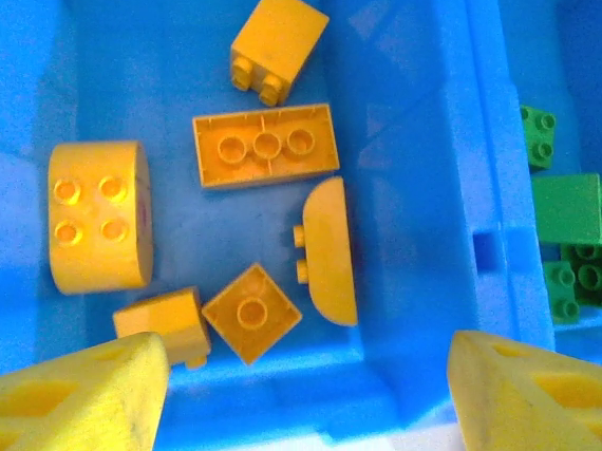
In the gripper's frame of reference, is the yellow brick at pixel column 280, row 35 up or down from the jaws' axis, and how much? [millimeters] You need 57 mm up.
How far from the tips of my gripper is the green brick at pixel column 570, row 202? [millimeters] It measures 161 mm.
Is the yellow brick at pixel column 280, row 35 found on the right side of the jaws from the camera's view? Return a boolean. False
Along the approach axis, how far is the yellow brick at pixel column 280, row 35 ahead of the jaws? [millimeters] The yellow brick at pixel column 280, row 35: 134 mm.
